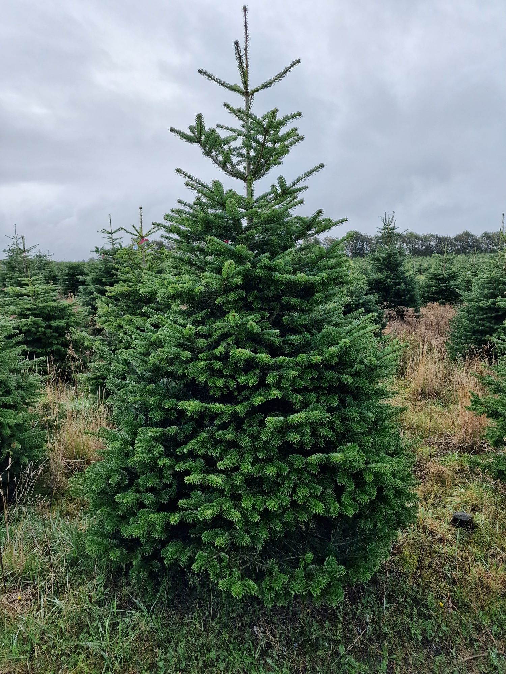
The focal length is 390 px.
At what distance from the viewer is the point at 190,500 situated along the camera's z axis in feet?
7.35

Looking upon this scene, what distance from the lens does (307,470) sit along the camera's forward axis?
2.29 metres

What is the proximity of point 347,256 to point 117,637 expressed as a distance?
277cm

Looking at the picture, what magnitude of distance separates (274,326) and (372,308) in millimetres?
6830

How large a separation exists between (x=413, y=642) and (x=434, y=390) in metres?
4.30

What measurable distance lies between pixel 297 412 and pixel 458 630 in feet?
5.79

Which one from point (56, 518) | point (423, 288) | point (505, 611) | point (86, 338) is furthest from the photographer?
point (423, 288)

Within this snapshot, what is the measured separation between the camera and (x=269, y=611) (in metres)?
2.42

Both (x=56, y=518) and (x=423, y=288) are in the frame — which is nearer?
(x=56, y=518)

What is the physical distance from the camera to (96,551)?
7.93ft

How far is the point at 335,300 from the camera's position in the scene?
275 cm

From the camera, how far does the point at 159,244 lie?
384 inches

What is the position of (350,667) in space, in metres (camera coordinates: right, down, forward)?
(0.56, 1.89, 2.21)

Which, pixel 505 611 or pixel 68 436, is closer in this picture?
pixel 505 611

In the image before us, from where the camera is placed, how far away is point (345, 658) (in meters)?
2.22

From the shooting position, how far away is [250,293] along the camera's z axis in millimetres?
2508

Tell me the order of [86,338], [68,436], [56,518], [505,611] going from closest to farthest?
1. [505,611]
2. [56,518]
3. [68,436]
4. [86,338]

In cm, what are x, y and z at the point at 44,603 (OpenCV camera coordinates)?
(-133, 170, 247)

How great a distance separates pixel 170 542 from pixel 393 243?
37.3ft

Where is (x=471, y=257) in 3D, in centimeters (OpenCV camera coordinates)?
(1570, -572, 2792)

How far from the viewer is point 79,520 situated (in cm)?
326

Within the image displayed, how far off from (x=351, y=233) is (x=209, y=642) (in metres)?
2.64

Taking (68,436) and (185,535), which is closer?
(185,535)
